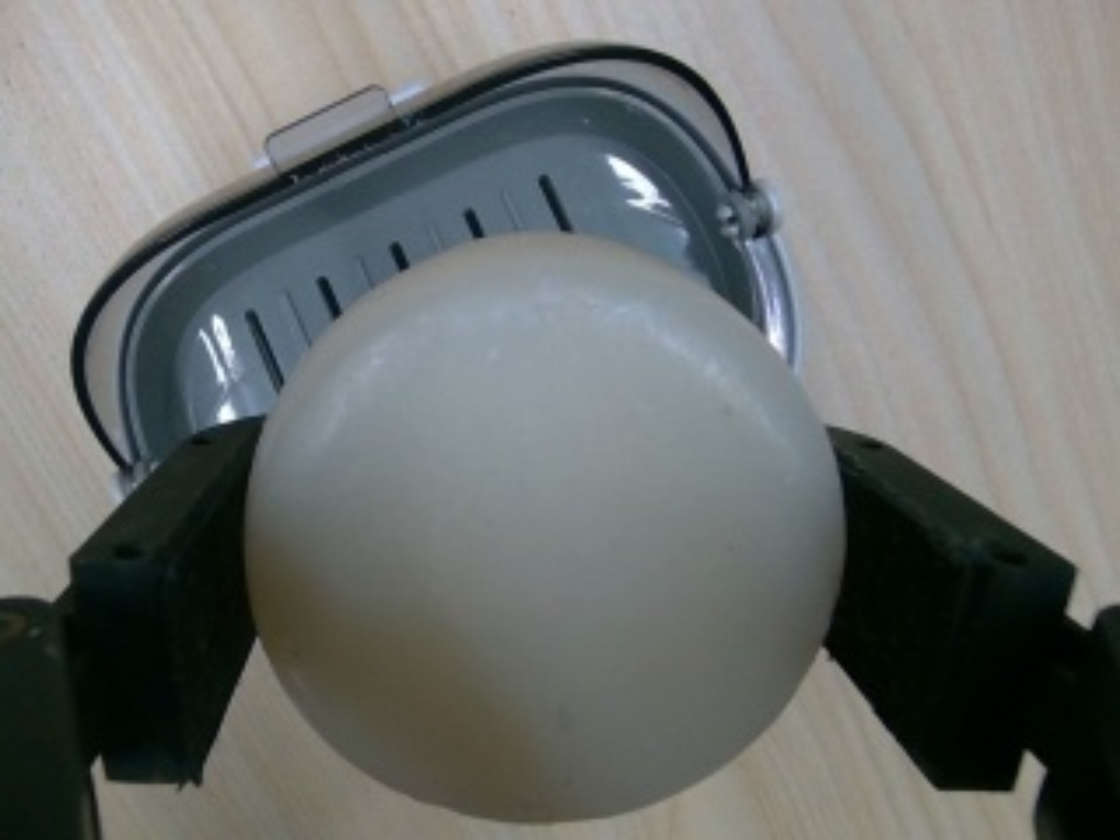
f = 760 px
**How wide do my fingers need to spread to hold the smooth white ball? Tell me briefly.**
About 63 millimeters.

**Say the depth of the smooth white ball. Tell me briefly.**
Its depth is about 74 millimeters.

